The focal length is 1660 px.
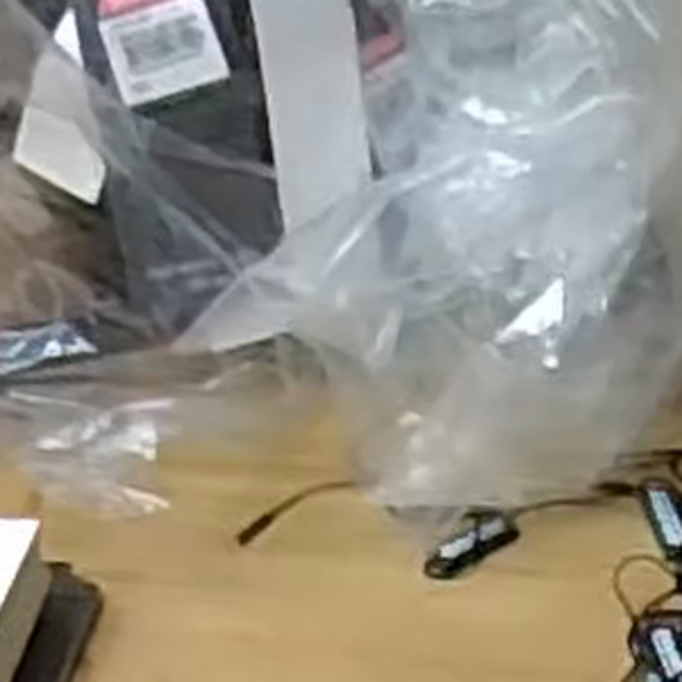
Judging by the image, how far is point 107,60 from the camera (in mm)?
543

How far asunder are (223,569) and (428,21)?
0.18m

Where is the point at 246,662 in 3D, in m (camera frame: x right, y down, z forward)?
(-0.027, 0.093, 0.475)

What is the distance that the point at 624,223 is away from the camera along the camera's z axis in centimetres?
44.0

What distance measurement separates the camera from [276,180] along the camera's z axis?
0.54 metres

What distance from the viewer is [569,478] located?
0.49 metres

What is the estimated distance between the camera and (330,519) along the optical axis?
0.52 metres

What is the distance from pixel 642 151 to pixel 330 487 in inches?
6.01

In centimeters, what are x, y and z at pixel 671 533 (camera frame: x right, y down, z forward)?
(9.8, 5.7, 48.6)

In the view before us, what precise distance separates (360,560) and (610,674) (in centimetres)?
9.1

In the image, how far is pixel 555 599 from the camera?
475 mm

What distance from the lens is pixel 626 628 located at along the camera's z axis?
1.509 ft

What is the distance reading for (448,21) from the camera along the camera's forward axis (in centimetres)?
52.4

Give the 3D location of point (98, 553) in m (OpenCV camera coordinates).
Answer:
(-0.074, 0.066, 0.513)

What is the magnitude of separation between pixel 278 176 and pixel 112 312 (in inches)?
3.91

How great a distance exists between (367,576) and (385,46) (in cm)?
18.7

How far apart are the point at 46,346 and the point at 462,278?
12.2 cm

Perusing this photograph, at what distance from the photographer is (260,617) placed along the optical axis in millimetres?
491
